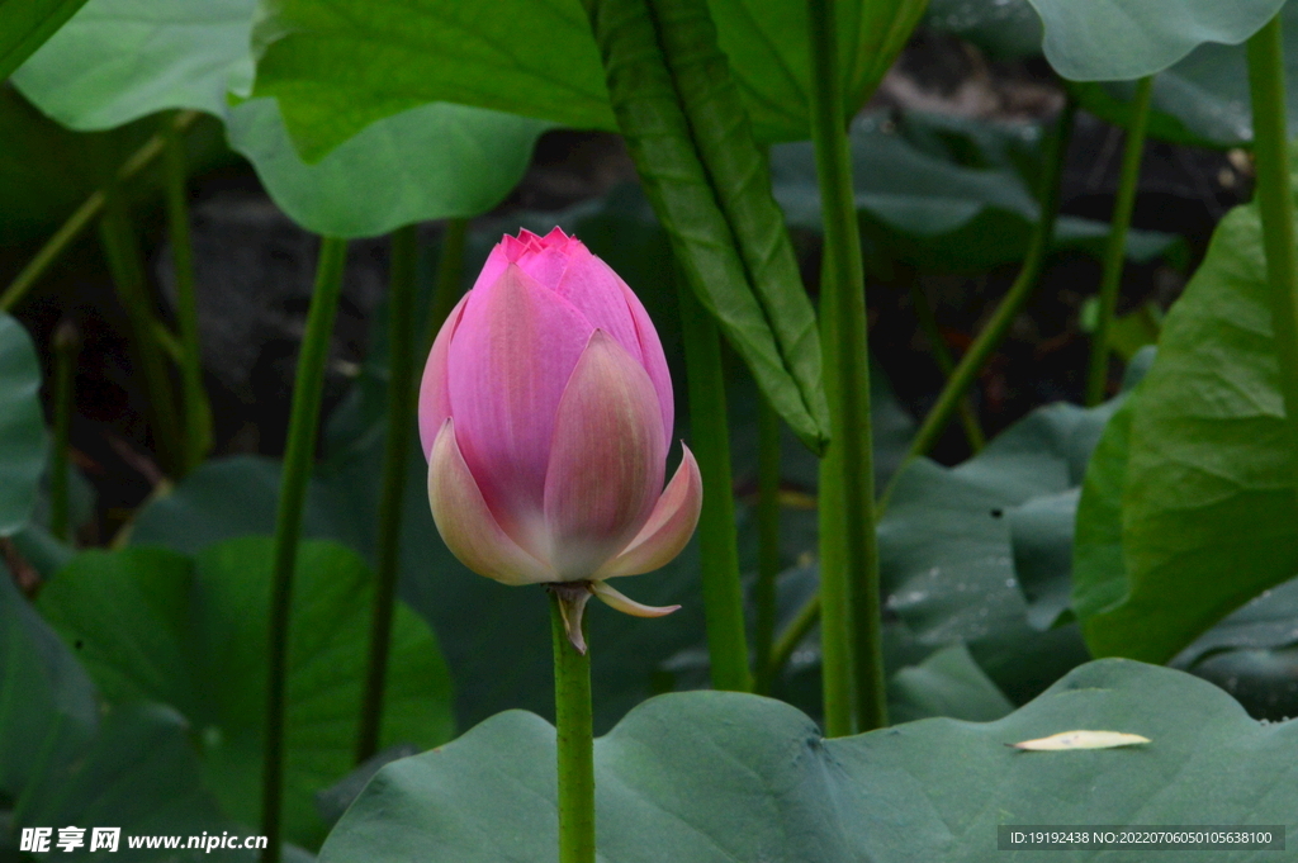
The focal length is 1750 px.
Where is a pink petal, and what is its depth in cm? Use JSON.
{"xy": [511, 392], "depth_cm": 47.3}
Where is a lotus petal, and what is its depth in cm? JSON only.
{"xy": [602, 460], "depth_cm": 46.8}
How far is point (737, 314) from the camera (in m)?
0.579
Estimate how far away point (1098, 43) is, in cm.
69.3
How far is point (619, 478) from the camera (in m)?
0.470
